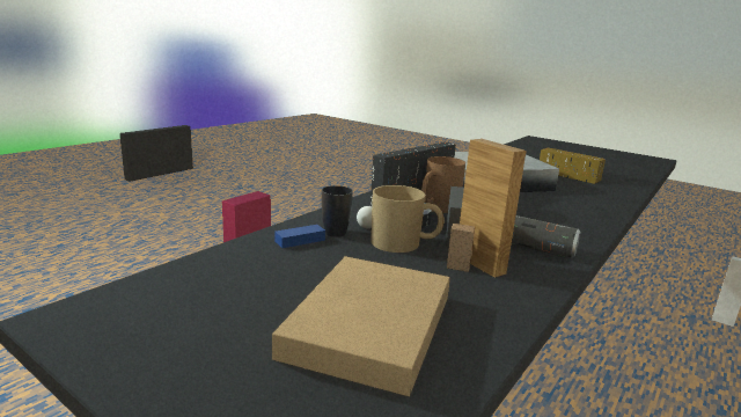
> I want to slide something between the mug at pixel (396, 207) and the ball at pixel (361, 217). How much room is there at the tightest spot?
16 millimeters.
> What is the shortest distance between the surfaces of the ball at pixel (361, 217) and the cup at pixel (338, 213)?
22 millimeters.
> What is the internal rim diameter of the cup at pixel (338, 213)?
53 millimeters.
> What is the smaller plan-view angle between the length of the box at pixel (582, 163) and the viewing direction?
49 deg.
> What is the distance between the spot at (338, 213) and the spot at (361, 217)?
64 millimeters.
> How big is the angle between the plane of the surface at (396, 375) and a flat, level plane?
90 deg.
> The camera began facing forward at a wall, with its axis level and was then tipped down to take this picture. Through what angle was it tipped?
19 deg.
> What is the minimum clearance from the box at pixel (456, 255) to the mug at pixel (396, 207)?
44 millimeters.
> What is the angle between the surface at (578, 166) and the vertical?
0 deg.
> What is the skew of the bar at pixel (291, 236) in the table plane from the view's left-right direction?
32 deg.
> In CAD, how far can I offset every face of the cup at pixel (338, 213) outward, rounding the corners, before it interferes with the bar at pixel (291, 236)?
10 millimeters.
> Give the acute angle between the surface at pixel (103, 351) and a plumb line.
90 deg.
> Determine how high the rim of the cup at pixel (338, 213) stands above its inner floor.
81 millimeters.
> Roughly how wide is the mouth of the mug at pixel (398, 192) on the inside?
85 millimeters.
